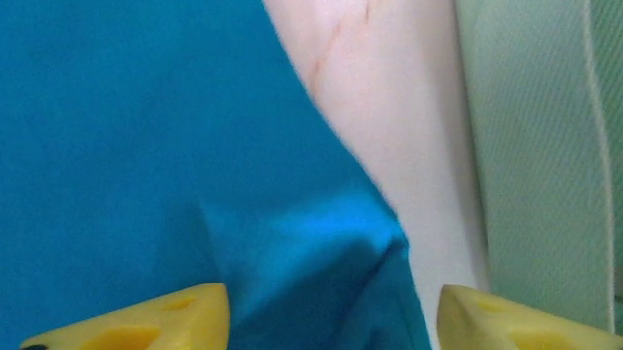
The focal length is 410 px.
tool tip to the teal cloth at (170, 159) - 0.056 meters.
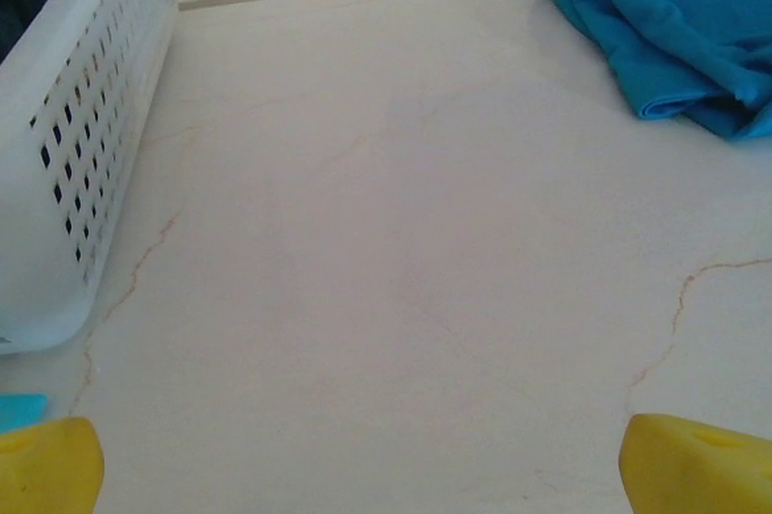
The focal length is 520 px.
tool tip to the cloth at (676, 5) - 0.292 meters.
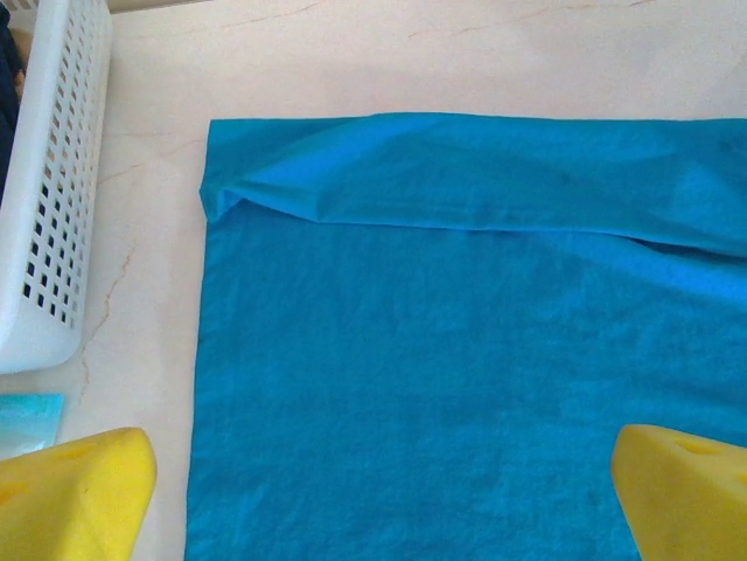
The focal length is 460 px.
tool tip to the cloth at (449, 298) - 0.188 meters.
